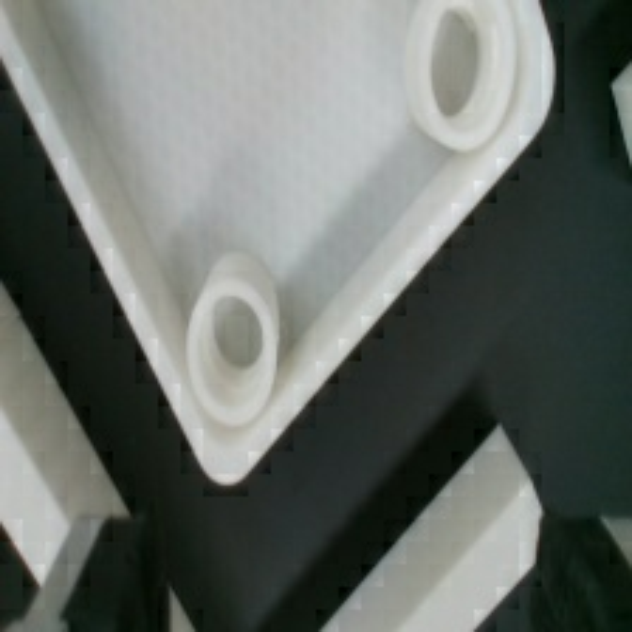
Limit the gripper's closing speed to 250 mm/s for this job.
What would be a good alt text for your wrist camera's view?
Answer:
A white tray-like part with rounded corners and two hollow posts lies on a dark surface among other white pieces.
How far is the tabletop at column 396, row 365 from where the picture was taken? Answer in centimetres. Leave out the unit.
Answer:
20.0
How much distance lies between point column 210, row 455 and the tabletop at column 396, row 365, point to point? Answer in centimetres. Leave out the unit.
Answer:
8.3
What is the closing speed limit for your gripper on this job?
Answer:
The gripper's closing speed is limited to 250 mm/s.
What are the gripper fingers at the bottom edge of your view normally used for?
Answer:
Grasping and holding objects
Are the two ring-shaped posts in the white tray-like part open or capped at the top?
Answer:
They are open at the top.
